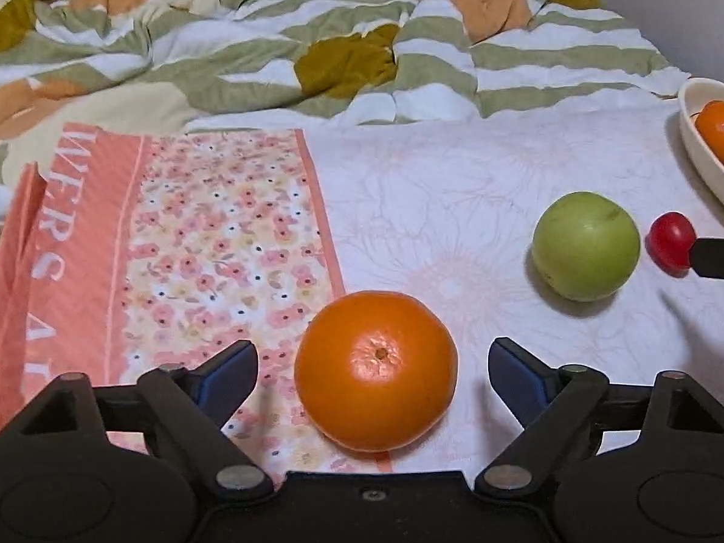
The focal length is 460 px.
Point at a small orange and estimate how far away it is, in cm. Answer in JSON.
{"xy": [375, 370], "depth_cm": 14.2}
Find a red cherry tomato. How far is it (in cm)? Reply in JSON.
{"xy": [669, 241], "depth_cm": 21.6}
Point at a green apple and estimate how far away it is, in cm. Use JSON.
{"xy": [585, 249], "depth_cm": 18.2}
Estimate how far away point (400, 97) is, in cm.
55.0
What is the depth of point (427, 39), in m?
0.642
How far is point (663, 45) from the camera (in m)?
0.909
